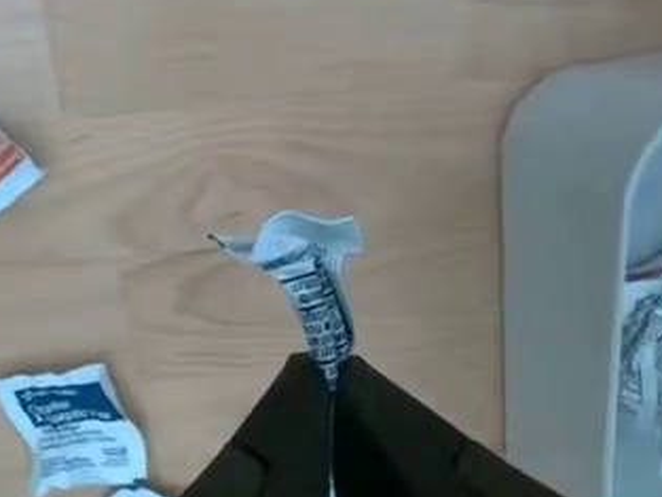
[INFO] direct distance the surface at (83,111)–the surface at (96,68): 1.3 centimeters
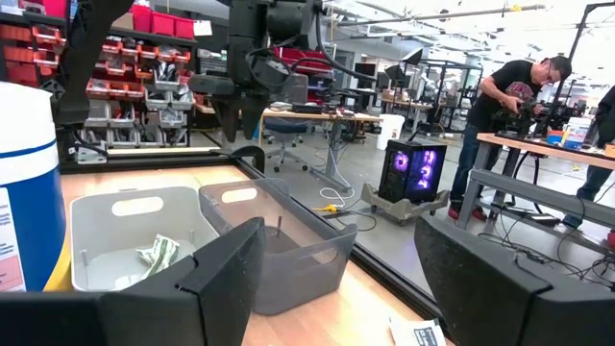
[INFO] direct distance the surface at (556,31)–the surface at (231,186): 523.4 centimeters
